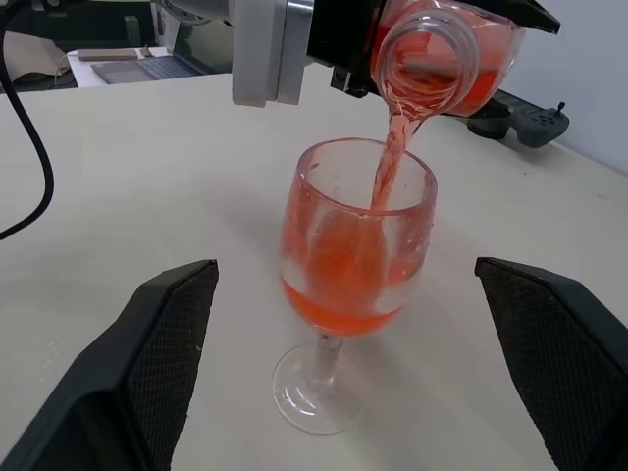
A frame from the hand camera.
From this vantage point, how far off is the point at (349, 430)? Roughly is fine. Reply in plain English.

243 mm from the camera.

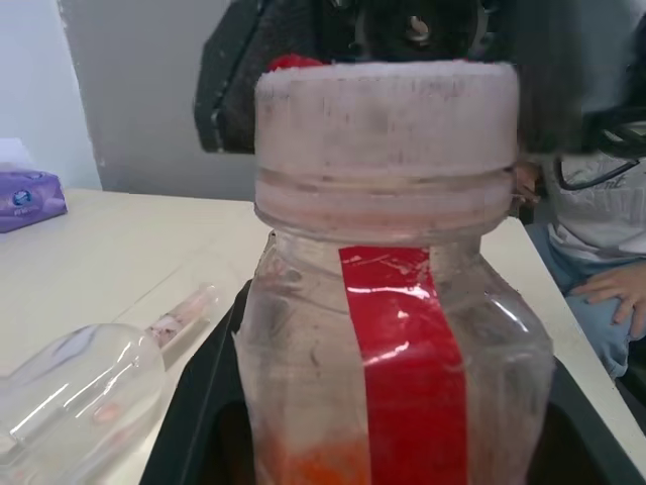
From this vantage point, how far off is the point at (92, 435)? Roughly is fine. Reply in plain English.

225 mm from the camera.

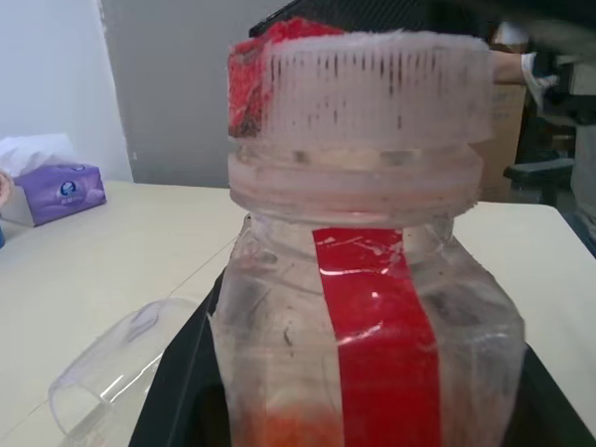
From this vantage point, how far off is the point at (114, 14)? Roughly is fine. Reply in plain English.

748 mm from the camera.

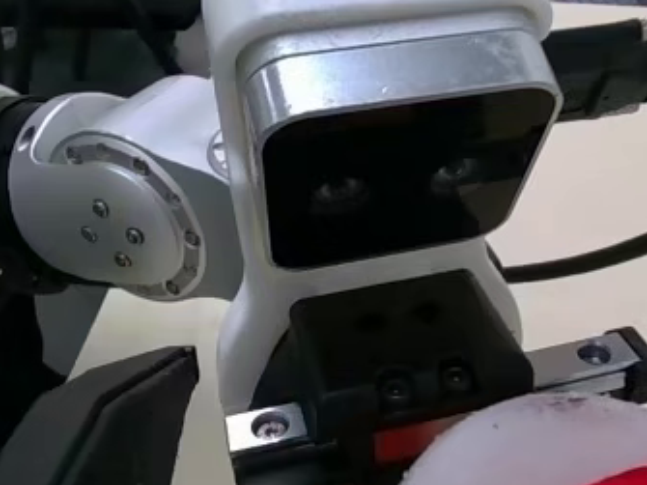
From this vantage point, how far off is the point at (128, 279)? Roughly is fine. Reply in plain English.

236 mm from the camera.

